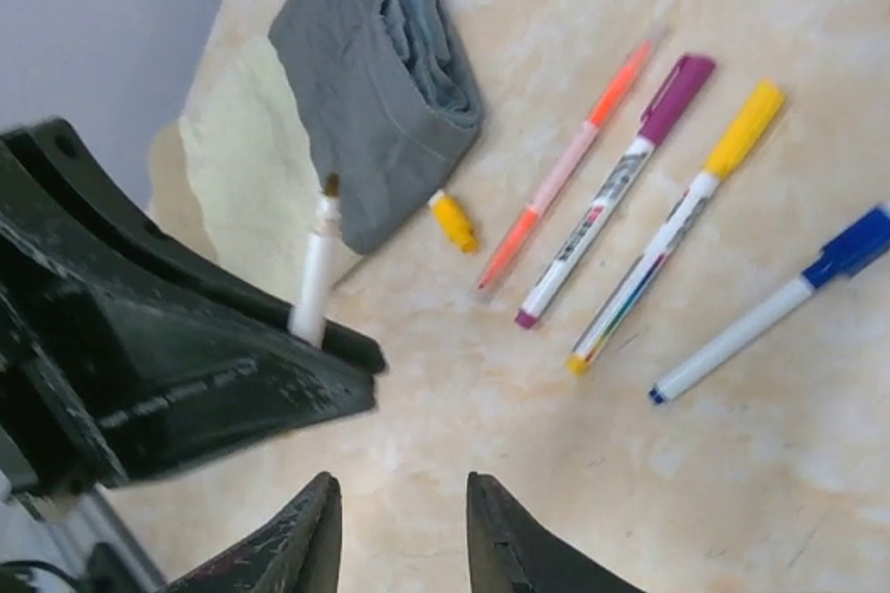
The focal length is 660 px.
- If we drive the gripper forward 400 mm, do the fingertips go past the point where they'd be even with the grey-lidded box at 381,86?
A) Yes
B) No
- A) Yes
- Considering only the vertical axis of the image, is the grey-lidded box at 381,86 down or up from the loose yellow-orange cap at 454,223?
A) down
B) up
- B) up
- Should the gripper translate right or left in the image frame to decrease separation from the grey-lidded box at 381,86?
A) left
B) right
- A) left
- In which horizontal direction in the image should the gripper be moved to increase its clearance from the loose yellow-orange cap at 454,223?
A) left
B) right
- A) left
